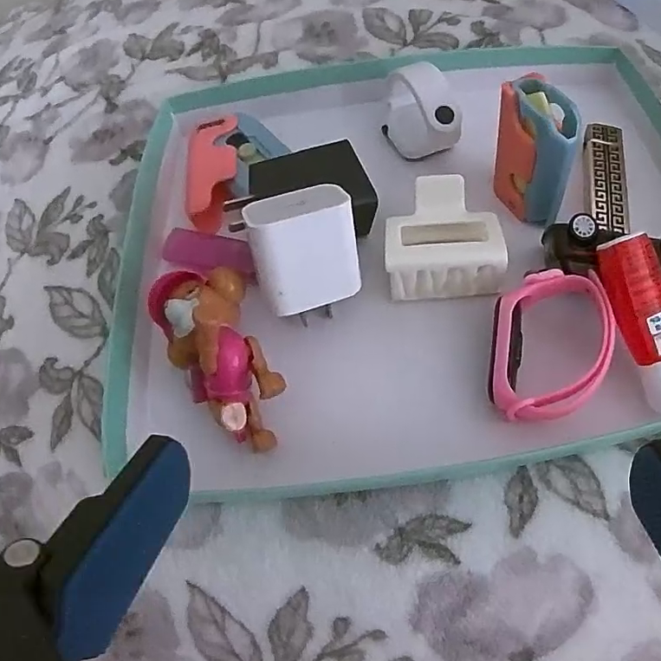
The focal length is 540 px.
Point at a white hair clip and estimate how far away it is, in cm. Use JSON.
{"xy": [444, 250], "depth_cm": 22.3}
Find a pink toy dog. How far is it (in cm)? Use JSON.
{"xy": [215, 350], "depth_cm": 19.3}
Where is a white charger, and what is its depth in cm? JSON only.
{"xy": [306, 250], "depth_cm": 20.7}
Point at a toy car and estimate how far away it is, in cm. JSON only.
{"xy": [579, 237], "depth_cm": 22.2}
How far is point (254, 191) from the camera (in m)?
0.230
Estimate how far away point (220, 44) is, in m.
0.370
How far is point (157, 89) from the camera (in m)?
0.344
